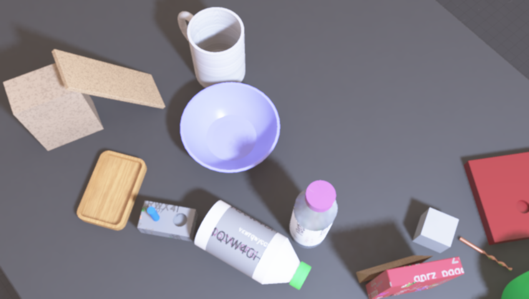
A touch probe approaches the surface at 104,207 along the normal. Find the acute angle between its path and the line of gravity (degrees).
0
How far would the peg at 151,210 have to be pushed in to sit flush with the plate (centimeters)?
3.3
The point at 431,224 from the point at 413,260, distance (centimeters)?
5.4
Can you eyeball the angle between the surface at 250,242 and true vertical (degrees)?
87
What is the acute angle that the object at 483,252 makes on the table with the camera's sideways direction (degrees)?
34
